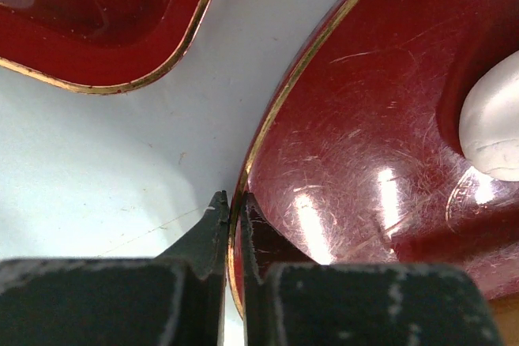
### Looking at the image, does the red tray at (90, 28) sit to the right of the end effector? Reply YES or NO.
NO

### How far does the hand have to reach forward to get level with the red tray at (90, 28)? Answer in m. Digits only.
0.020

